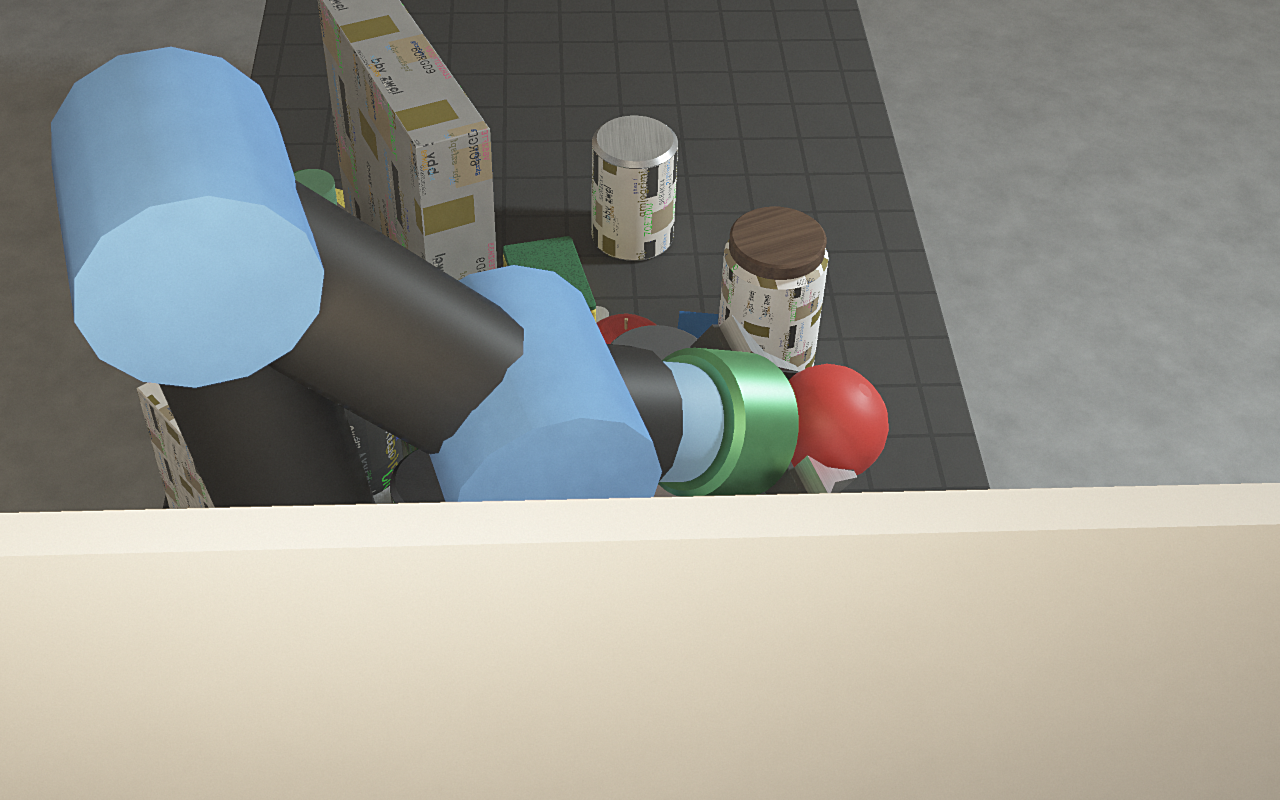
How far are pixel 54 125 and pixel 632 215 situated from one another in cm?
74.4

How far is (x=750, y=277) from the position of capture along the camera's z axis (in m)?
1.242

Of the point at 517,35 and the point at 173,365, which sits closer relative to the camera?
the point at 173,365

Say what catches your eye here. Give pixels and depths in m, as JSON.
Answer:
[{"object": "jar", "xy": [776, 281], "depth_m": 1.238}]

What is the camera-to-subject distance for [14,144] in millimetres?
2627

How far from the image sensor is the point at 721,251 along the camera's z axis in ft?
4.780

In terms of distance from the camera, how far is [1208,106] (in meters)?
2.784

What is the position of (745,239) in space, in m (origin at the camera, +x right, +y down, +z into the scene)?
(0.081, -0.124, 1.248)

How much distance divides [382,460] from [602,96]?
1.928ft

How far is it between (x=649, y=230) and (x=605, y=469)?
0.696m

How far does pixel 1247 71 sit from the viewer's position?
2.863 metres

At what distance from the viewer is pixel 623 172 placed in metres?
1.371

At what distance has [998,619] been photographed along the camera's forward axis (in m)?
0.623

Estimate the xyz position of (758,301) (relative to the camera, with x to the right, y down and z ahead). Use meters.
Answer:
(0.091, -0.076, 1.250)

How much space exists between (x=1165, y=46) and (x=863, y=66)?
1462 millimetres

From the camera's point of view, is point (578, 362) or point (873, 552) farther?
point (578, 362)

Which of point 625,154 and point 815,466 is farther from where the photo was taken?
point 625,154

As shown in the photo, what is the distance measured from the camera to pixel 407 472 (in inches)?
43.76
